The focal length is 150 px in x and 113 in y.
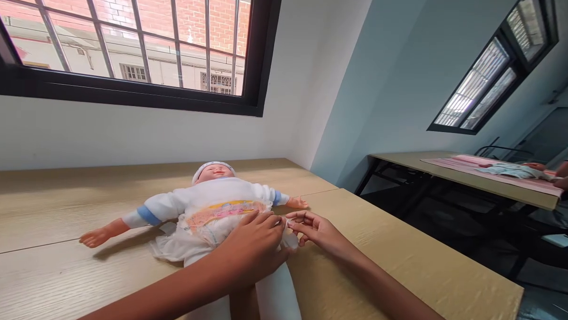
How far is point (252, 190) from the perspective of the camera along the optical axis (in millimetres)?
391

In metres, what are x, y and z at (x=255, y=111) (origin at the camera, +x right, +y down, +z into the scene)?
(-0.130, -0.290, 0.678)

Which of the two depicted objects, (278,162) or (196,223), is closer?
(196,223)

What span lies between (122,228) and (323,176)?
2.545ft

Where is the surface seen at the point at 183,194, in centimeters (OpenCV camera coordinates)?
(-22.2, 10.2, 32.2)

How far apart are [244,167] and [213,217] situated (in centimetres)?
46.9

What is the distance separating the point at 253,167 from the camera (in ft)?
2.363

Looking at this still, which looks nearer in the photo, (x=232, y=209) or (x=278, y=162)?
(x=232, y=209)

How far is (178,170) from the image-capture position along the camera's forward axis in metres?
0.739

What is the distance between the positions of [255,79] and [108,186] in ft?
2.391

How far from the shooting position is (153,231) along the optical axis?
0.971 ft

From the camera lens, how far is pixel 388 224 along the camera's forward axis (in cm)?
45.7

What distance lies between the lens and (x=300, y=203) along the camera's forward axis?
1.464 ft

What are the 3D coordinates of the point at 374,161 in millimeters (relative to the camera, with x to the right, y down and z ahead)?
(762, 16, 1422)

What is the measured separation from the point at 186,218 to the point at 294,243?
0.661 feet

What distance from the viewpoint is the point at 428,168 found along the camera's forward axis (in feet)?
5.223

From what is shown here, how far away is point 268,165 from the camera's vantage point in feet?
2.455

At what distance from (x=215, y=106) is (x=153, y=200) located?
0.510 m

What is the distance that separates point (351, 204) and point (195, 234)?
461 mm

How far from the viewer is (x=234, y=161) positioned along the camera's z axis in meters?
0.757
